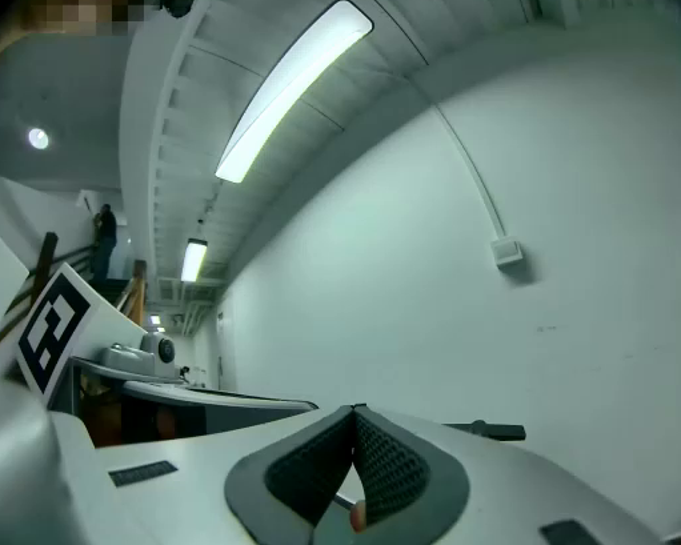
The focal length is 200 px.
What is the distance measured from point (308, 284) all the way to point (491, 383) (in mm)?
1147

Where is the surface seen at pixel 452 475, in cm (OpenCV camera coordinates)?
(3.4, 6.2, 3.7)

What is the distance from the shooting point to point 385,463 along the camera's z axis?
2.51 inches

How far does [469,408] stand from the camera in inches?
20.45

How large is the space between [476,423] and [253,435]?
2.073ft

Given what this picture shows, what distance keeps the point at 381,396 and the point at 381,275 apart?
1.859 ft

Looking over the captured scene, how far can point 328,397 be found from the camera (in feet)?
3.425

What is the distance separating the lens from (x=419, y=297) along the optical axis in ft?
2.495

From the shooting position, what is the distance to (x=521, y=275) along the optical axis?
1.645ft

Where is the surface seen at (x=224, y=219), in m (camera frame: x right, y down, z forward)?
(-1.319, -0.635, 2.160)

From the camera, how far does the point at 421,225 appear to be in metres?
0.807

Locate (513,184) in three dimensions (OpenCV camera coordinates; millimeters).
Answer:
(594, -335, 550)

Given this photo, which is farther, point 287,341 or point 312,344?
point 287,341

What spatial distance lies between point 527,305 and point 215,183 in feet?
7.532

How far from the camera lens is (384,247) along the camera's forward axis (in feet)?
3.062

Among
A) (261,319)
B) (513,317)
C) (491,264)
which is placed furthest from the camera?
(261,319)

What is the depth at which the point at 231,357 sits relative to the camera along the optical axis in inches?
99.34

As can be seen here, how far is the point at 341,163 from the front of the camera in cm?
130.1

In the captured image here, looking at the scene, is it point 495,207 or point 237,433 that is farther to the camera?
point 495,207

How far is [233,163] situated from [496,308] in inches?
60.44

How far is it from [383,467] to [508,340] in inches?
26.86

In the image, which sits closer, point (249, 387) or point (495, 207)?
point (495, 207)

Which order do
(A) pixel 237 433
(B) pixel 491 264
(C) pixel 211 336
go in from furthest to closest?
(C) pixel 211 336 → (B) pixel 491 264 → (A) pixel 237 433
